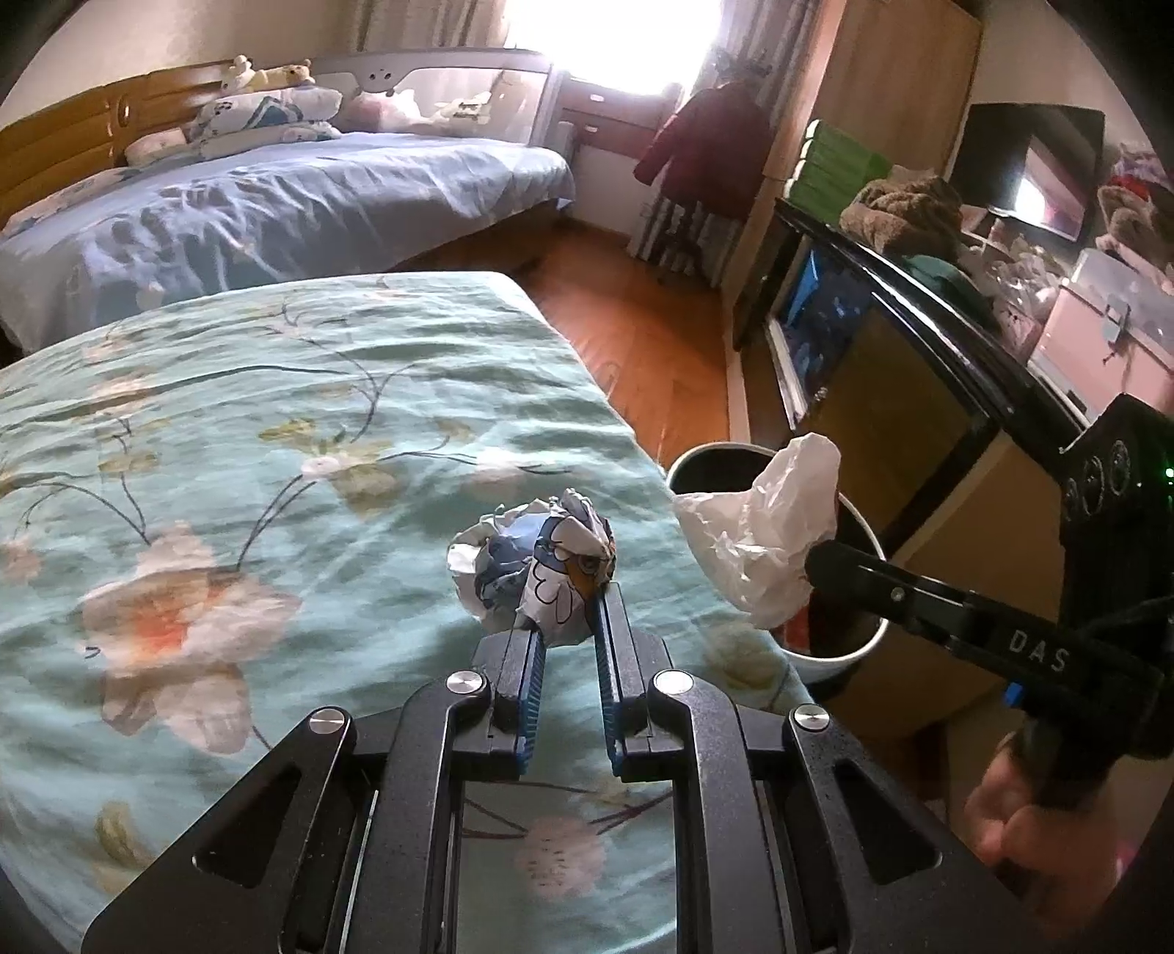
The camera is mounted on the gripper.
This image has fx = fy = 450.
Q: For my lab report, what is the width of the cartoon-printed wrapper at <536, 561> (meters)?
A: approx. 0.043 m
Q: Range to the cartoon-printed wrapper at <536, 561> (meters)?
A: approx. 0.109 m
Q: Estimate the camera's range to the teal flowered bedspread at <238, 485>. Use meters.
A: approx. 0.178 m
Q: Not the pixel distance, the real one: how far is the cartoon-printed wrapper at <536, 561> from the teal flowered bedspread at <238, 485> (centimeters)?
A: approx. 16.6 cm
